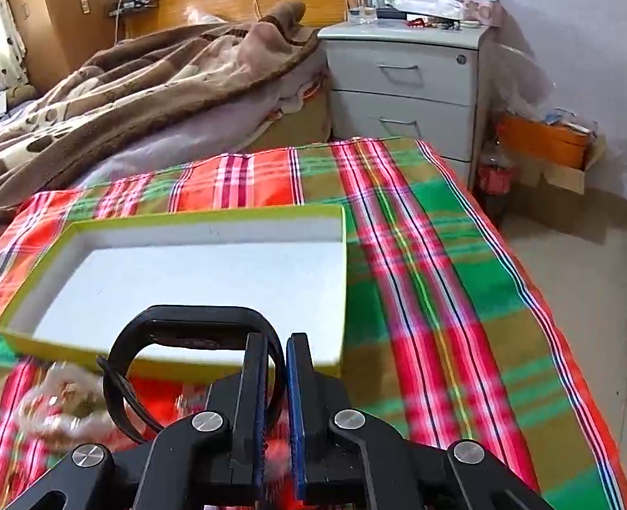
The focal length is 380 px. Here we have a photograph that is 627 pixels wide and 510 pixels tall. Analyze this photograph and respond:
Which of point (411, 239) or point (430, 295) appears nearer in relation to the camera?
point (430, 295)

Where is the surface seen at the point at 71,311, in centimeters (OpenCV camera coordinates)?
(-20.9, 5.1, 28.5)

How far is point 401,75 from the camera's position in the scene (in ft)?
2.73

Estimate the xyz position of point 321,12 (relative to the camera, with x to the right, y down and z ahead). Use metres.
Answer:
(0.050, -0.847, 1.158)

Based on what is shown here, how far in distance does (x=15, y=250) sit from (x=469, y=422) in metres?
0.49

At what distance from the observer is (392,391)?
0.716ft

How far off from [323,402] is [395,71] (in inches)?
35.61

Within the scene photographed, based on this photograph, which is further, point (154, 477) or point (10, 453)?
point (10, 453)

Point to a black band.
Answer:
(176, 329)

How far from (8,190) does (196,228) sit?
1.570 feet

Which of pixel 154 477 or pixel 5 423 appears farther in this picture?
pixel 5 423

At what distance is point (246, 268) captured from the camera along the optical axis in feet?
1.02

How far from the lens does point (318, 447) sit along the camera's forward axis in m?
0.07

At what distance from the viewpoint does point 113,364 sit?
4.44 inches

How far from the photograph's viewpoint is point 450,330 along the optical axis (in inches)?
9.65

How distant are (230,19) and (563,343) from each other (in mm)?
1647

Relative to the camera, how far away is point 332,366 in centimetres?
19.9

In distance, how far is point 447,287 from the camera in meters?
0.27
